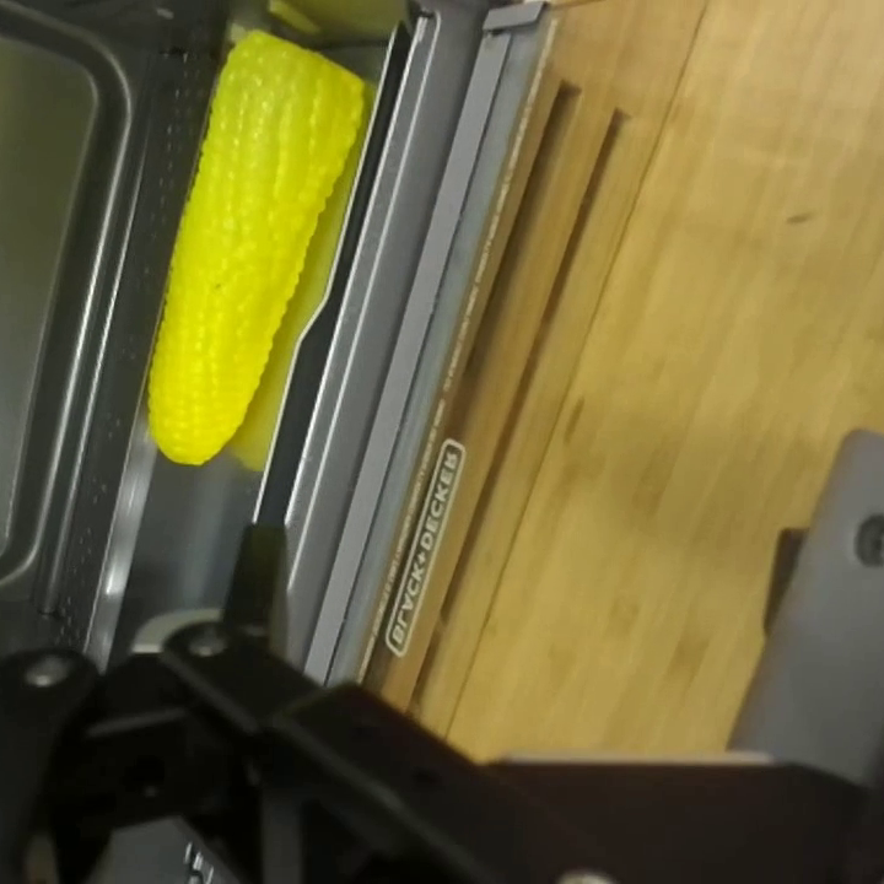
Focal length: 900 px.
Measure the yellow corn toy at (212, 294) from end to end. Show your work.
Physical span: about 15.5 cm
Endpoints: (154, 441), (309, 52)
Span in pixels = sqrt((309 - 154)^2 + (441 - 52)^2) = 419 px
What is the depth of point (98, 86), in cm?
44.7
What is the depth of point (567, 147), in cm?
29.8
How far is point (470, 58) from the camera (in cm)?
27.1
